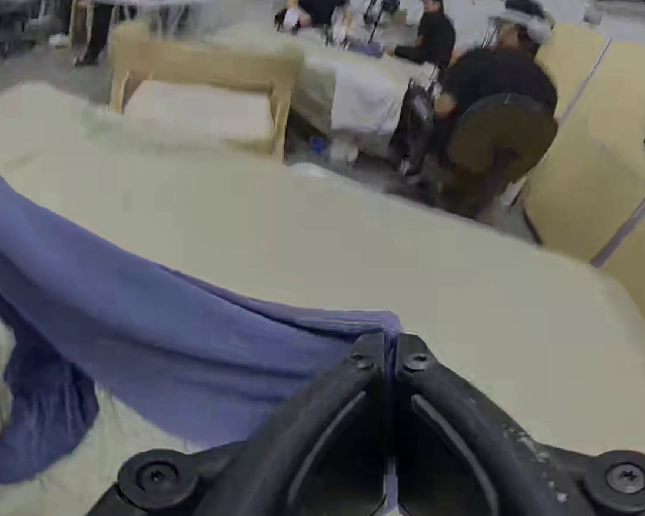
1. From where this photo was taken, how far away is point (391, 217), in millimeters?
723 millimeters.
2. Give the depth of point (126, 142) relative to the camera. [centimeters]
66 centimeters.
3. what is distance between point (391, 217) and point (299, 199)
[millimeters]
207 millimeters.
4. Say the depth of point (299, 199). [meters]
0.68 meters.
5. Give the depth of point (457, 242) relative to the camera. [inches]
28 inches.
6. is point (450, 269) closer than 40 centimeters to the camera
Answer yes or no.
No.
